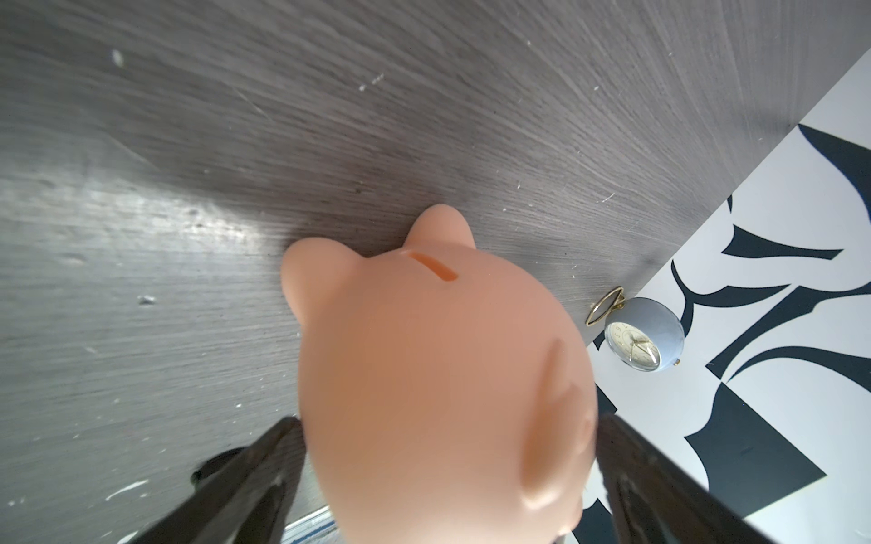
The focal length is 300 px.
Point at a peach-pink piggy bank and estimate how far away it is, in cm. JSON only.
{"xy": [467, 409], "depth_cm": 7.6}
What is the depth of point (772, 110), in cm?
31.2
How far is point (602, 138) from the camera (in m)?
0.183
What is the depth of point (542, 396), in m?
0.081
